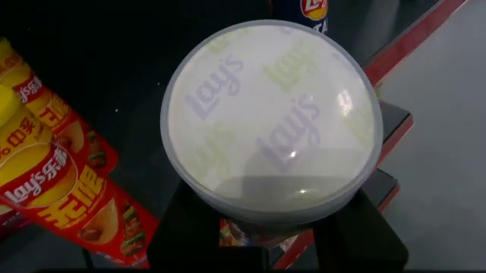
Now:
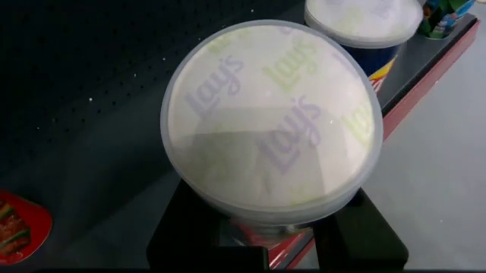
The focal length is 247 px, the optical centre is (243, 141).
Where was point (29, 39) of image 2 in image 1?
[105, 32]
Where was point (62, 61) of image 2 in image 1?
[124, 48]
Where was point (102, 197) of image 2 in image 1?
[152, 139]
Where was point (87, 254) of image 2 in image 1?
[143, 171]
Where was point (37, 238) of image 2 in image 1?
[110, 162]
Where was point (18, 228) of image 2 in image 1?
[100, 149]
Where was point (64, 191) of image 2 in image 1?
[127, 139]
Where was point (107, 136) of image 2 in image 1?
[155, 104]
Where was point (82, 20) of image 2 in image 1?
[136, 16]
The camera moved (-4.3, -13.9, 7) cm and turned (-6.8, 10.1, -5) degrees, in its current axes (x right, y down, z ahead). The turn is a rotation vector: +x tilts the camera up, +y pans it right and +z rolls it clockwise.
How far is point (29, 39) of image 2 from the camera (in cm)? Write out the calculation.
Match in image 1: (105, 32)
Lens distortion: small
With the camera's turn undone = (105, 32) rotated by (6.8, -10.1, 5) degrees = (42, -39)
Shift in y = -39 - 39 = -78 px
Pixels from centre = -39 - 141 = -180 px
Depth = (focal length × move down - pixels from centre × move ahead) / shift = (247 × (-13.9) - (-180) × 7) / (-78) = (-3433.3 - (-1260)) / (-78) = -2173.3 / (-78) = 27.9 cm
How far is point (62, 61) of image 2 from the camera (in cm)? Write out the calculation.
Match in image 1: (124, 48)
Lens distortion: small
With the camera's turn undone = (124, 48) rotated by (6.8, -10.1, 5) degrees = (67, -14)
Shift in y = -14 - 61 = -75 px
Pixels from centre = -14 - 141 = -155 px
Depth = (focal length × move down - pixels from centre × move ahead) / shift = (247 × (-13.9) - (-155) × 7) / (-75) = (-3433.3 - (-1085)) / (-75) = -2348.3 / (-75) = 31.3 cm
